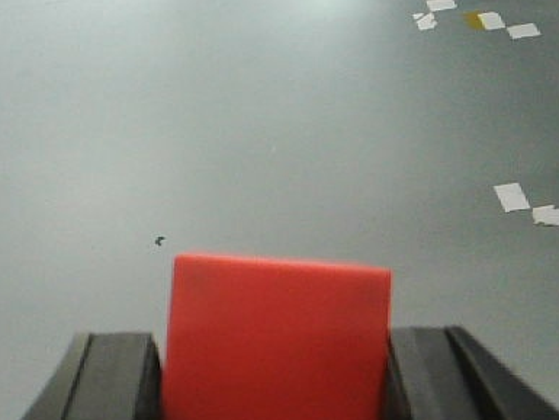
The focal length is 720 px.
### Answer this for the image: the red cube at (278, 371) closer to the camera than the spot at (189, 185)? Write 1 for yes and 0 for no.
1

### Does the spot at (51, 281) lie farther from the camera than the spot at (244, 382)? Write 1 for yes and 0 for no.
1

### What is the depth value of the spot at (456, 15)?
The spot at (456, 15) is at a depth of 5.7 feet.

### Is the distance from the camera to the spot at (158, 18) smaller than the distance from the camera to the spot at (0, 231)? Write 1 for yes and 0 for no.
0

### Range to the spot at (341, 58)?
The depth at the spot at (341, 58) is 5.5 feet.

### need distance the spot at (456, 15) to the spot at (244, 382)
Between the spot at (456, 15) and the spot at (244, 382), the distance is 5.8 feet.

